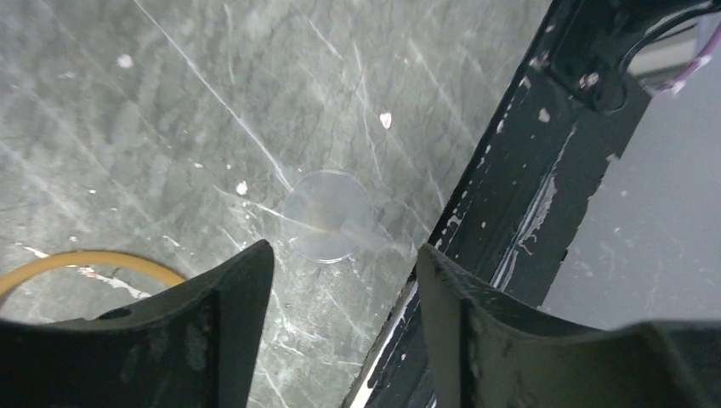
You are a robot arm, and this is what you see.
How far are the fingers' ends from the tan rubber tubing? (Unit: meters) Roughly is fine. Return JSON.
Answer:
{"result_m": 0.18}
